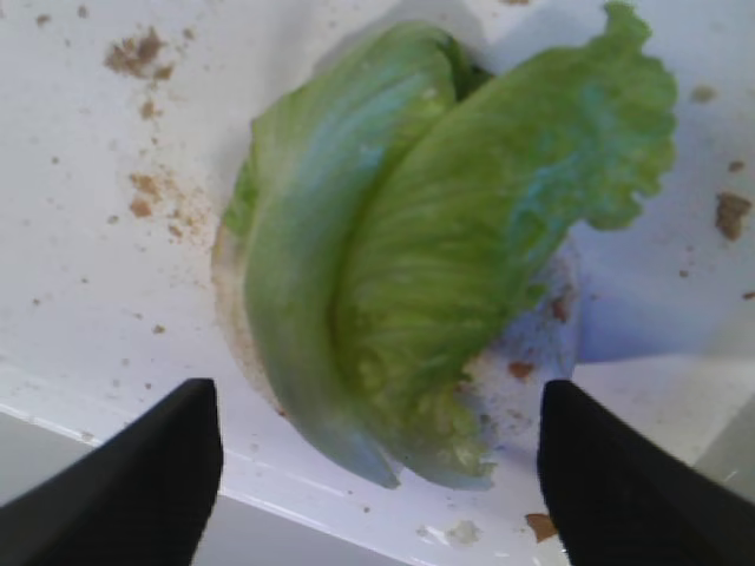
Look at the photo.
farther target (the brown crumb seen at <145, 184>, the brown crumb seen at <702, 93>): The brown crumb seen at <145, 184>
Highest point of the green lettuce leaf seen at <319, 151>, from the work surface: 3.6 cm
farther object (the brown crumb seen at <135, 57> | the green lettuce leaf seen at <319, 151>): The brown crumb
